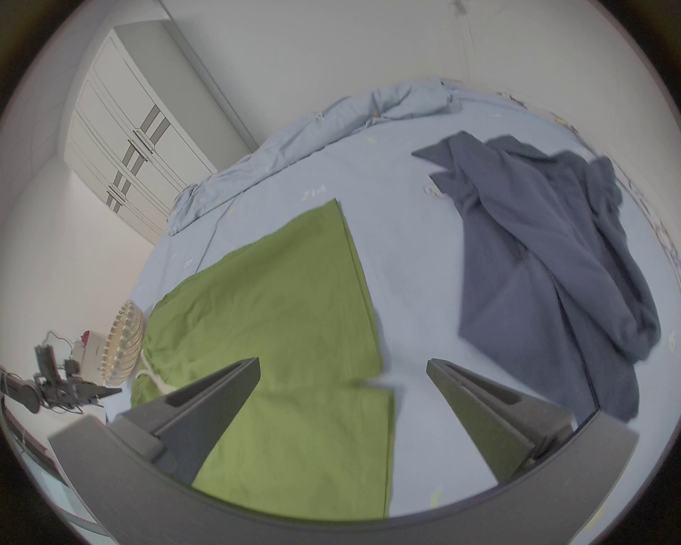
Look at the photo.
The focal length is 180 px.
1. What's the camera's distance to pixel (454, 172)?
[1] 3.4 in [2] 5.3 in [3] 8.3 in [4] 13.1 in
3
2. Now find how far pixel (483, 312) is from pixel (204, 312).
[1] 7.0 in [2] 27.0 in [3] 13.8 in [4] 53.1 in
3
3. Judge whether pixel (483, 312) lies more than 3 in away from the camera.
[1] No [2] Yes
2
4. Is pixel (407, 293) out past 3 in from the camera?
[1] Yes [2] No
1
